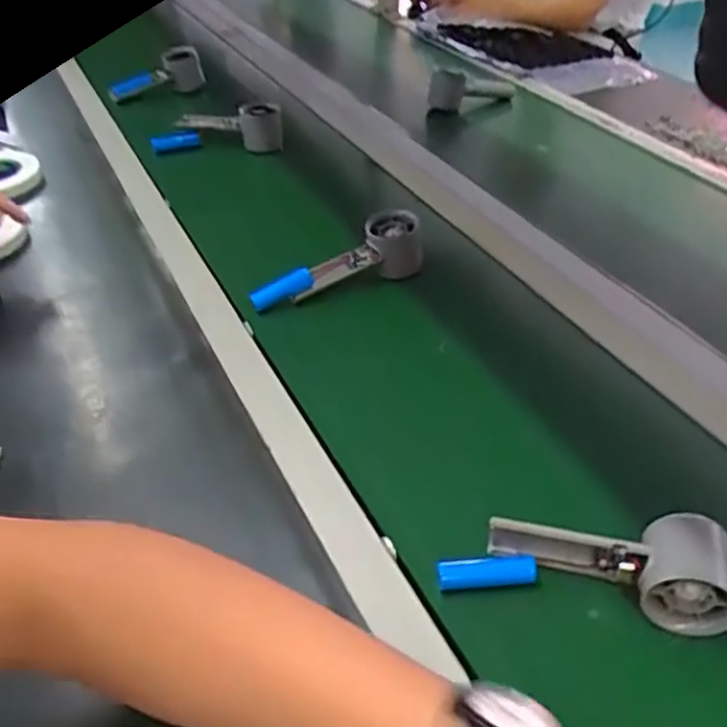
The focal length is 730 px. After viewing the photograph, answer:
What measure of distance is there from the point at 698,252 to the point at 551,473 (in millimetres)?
761

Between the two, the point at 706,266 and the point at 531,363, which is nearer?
the point at 531,363

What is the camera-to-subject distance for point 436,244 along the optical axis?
98.5 cm

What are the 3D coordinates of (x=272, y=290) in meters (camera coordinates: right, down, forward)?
(-0.090, -0.073, 0.717)

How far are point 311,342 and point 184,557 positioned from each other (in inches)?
16.18

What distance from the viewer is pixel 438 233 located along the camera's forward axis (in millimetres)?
965

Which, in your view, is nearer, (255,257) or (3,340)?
(3,340)

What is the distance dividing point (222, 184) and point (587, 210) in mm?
687

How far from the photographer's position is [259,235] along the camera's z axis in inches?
41.92

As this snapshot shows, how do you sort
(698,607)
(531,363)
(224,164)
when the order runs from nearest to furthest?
(698,607), (224,164), (531,363)

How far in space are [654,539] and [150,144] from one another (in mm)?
816

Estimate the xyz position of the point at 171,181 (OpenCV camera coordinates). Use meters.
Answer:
(-0.264, -0.250, 0.997)

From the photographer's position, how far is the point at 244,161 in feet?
3.27

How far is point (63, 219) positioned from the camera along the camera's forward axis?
35.93 inches

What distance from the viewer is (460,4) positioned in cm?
136.9

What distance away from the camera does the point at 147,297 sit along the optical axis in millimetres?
768

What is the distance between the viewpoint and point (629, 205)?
129.1 cm

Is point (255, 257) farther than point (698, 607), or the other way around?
point (255, 257)

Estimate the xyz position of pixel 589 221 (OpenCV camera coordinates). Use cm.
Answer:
(42.0, -26.5, 134.9)

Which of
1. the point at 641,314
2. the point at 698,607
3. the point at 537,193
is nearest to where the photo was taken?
the point at 698,607

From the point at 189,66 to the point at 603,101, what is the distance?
72.7 cm

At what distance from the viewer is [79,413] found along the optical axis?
60.9 centimetres

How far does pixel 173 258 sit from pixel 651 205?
0.87 metres
